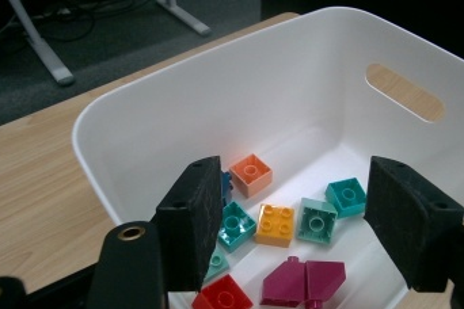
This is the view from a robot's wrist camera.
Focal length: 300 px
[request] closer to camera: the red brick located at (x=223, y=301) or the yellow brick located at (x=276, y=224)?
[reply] Going with the red brick.
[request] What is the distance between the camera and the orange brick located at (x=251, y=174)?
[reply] 30.0 centimetres from the camera.
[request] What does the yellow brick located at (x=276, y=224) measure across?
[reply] Just about 3.1 centimetres.
